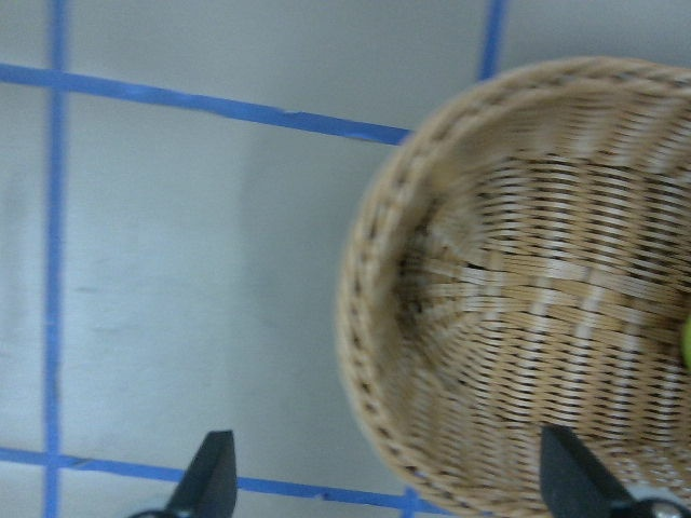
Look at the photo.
> distance from camera to the point at (427, 340)?
~30.5 cm
> What depth does the camera see the point at (525, 449) at?
~29.9 cm
> Compute the depth of the point at (90, 159) in camera coordinates.
~28.2 cm
> Determine whether the point at (561, 277) is located at a distance greater than 50 cm from the camera. True or false?
false
> Report the depth value at the point at (64, 113).
~27.7 cm
